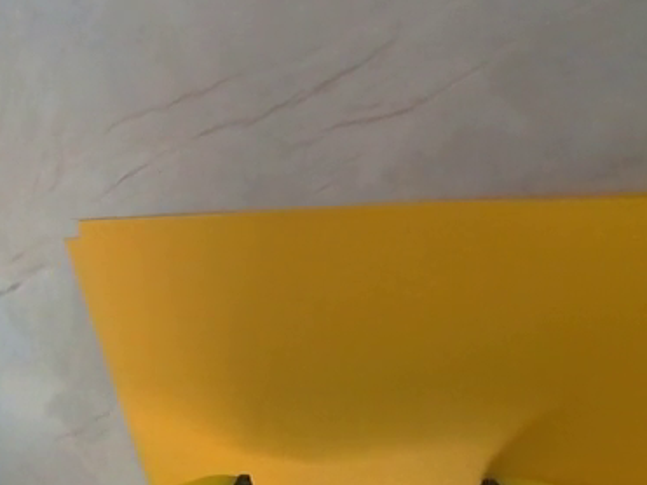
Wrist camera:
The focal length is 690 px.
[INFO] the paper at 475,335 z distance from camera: 0.080 metres
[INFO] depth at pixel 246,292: 0.092 metres
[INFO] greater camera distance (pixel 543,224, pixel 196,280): pixel 196,280
